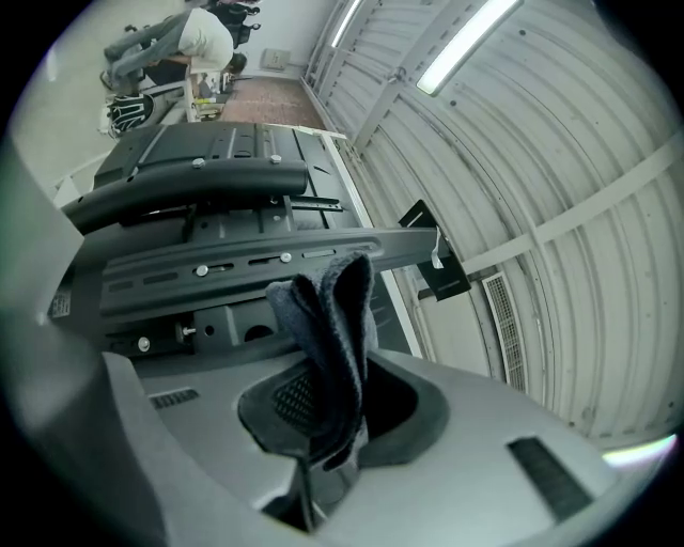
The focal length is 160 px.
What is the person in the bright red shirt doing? The person's shirt is white or pale, not bright red, and they are bending over.
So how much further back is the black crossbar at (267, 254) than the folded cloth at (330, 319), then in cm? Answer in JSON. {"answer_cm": 9.5}
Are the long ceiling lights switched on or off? The long ceiling lights are switched on.
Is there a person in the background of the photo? Yes, a person is bending over in the background at the upper left.
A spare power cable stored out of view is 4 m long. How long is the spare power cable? 4 m long.
